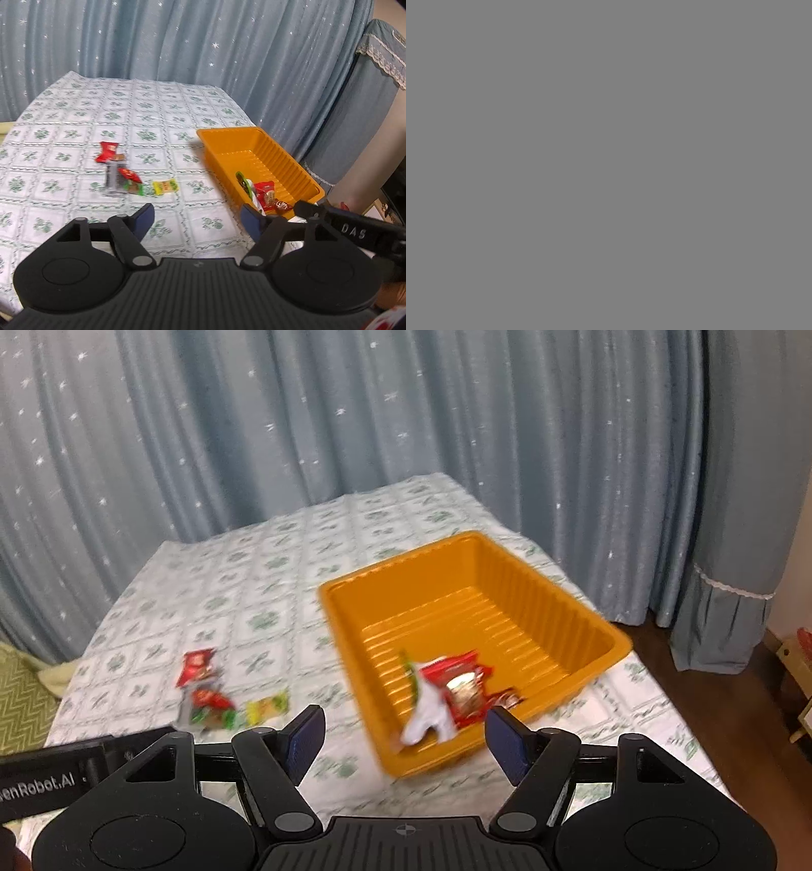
In camera coordinates, the point at (140, 284) has a depth of 47 mm.
In camera coordinates, the red packet near (108, 155) has a depth of 373 mm.
In camera coordinates, the orange tray near (279, 156) has a depth of 466 mm.
In camera coordinates, the yellow-green candy near (165, 187) has a depth of 357 mm.
In camera coordinates, the point at (301, 142) has a depth of 1385 mm.
In camera coordinates, the point at (206, 211) has a depth of 347 mm.
By my estimate, the point at (104, 173) is 354 mm from the camera.
The z-distance from the camera to the point at (151, 235) is 286 mm.
